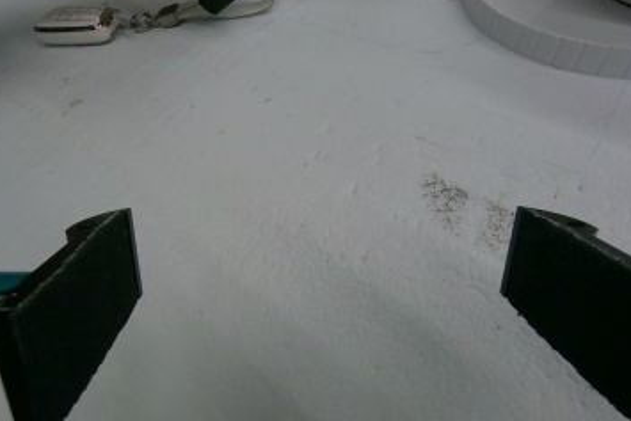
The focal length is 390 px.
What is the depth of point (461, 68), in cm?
20.6
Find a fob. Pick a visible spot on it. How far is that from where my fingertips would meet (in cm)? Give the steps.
Where the fingertips would meet: at (309, 230), depth ~ 11.2 cm
Fob: at (75, 25), depth ~ 27.9 cm
Ahead = object depth - fingertip depth = 27.9 - 11.2 = 16.7 cm
Right of the fingertips ~ -15.7 cm
Down from the fingertips ~ -13.9 cm
Total distance = sqrt(ahead**2 + right**2 + down**2) = sqrt(16.7**2 + (-15.7)**2 + (-13.9)**2) = 26.8 cm
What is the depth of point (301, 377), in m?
0.124
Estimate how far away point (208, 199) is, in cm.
17.7
